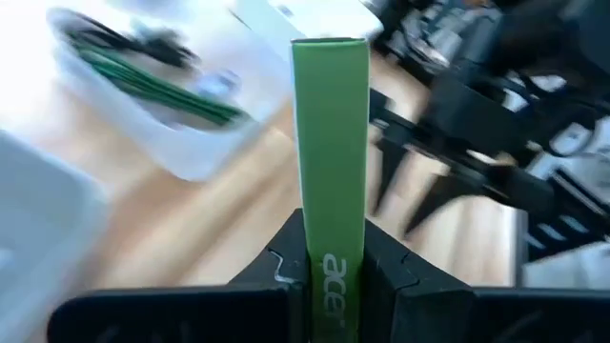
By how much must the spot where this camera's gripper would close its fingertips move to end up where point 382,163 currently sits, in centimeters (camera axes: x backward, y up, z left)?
(-15.5, 2.9, -5.4)

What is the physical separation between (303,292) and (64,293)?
21.9 centimetres

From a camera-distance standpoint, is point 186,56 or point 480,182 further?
point 186,56

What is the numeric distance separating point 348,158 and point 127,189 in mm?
246

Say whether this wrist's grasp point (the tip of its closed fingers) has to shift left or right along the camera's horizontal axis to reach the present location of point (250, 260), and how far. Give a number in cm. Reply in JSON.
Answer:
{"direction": "left", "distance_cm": 5.9}

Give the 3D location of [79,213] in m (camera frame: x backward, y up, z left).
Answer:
(-0.166, -0.021, 0.124)

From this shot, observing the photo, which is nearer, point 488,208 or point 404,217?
point 404,217

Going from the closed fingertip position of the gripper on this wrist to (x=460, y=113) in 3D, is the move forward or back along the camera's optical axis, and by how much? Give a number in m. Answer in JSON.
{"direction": "forward", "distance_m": 0.122}

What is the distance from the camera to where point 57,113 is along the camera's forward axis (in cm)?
26.1

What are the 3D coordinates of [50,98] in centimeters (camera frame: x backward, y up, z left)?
(-26.5, 6.6, 22.3)

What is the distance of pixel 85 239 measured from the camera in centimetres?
16.5

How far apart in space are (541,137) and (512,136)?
2.2cm

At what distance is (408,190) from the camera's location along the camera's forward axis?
1.355 ft

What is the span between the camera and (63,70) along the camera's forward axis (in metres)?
0.258

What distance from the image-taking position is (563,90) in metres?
0.218

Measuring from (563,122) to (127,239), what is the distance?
33.5 centimetres

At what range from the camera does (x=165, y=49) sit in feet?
1.066

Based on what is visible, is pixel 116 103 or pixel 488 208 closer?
pixel 116 103

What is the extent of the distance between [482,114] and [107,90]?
28.6 cm

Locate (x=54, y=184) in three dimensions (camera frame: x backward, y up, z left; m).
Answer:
(-0.166, -0.005, 0.137)

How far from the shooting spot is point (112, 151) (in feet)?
0.868

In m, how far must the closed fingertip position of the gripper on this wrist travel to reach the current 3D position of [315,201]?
0.045

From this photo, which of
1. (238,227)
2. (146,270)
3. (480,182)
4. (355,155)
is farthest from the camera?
(238,227)

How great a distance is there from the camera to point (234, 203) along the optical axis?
289mm

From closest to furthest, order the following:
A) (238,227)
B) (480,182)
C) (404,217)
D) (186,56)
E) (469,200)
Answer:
1. (480,182)
2. (238,227)
3. (186,56)
4. (404,217)
5. (469,200)

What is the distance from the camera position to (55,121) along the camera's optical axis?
0.841 ft

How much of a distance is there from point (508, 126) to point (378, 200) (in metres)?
0.117
